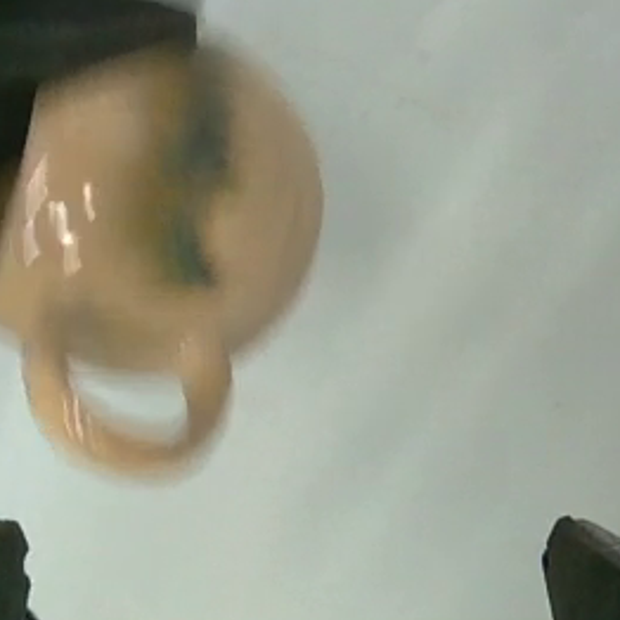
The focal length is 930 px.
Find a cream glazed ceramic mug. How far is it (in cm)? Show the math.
Position in the image: (147, 240)
Edge pixels: (32, 408), (243, 60)
Size in pixels = sqrt((243 - 32)**2 + (408 - 60)**2) = 407 px
Physical size ~ 10.9 cm
Distance from the camera = focal length * physical size / size in pixels = 930 * 10.9 / 407 = 24.9 cm
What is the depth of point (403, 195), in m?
0.42
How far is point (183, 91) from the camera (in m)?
0.23
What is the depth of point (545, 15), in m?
0.40
